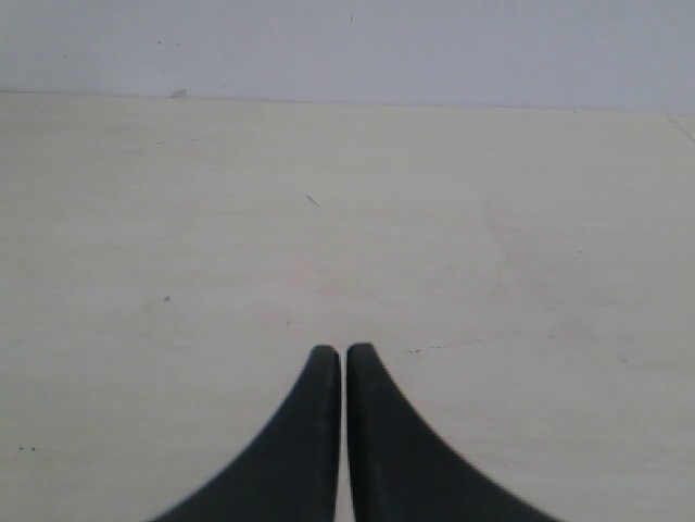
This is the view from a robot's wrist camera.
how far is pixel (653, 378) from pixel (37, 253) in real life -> approx. 44.2 cm
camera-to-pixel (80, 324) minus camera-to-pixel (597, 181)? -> approx. -16.9 cm
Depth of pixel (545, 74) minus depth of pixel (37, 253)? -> approx. 20.6 cm
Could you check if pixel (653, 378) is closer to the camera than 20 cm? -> no
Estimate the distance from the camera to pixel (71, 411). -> approx. 30.4 cm
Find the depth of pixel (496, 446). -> approx. 29.4 cm
